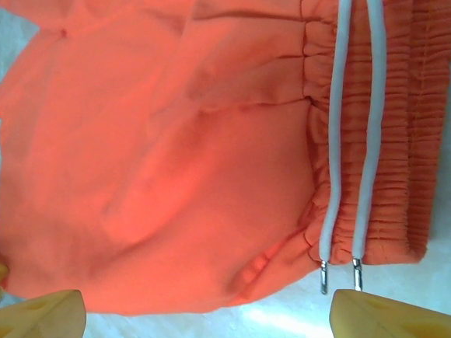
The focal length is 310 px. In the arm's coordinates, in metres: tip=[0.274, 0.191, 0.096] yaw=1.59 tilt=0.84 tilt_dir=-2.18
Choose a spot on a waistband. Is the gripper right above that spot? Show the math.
Waistband: at (393, 155)
Going straight down, the gripper lands at: (305, 263)
Offset right in the image ~ 0.036 m
Offset up in the image ~ 0.048 m
Image right, in the arm's axes = (cos(yaw), sin(yaw)) = (cos(1.59), sin(1.59)) = (-0.019, 1.000)
Image up, in the arm's axes = (-sin(yaw), cos(yaw)) = (-1.000, -0.019)
Move = offset right * image right + offset up * image up = 0.036 * (-0.019, 1.000) + 0.048 * (-1.000, -0.019) = (-0.049, 0.035) m
New position = tip + move = (0.274, 0.191) + (-0.049, 0.035) = (0.225, 0.226) m
Distance to move = sqrt((-0.049)**2 + 0.035**2) = 0.060 m
Lined up (within 0.02 m)? 0.060 >= 0.02, so no
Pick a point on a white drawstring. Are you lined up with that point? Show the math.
White drawstring: at (335, 140)
Going straight down, the gripper lands at: (305, 263)
Offset right in the image ~ 0.016 m
Offset up in the image ~ 0.056 m
Image right, in the arm's axes = (cos(yaw), sin(yaw)) = (cos(1.59), sin(1.59)) = (-0.019, 1.000)
Image up, in the arm's axes = (-sin(yaw), cos(yaw)) = (-1.000, -0.019)
Move = offset right * image right + offset up * image up = 0.016 * (-0.019, 1.000) + 0.056 * (-1.000, -0.019) = (-0.056, 0.015) m
New position = tip + move = (0.274, 0.191) + (-0.056, 0.015) = (0.218, 0.206) m
Distance to move = sqrt((-0.056)**2 + 0.015**2) = 0.058 m
Lined up (within 0.02 m)? 0.058 >= 0.02, so no
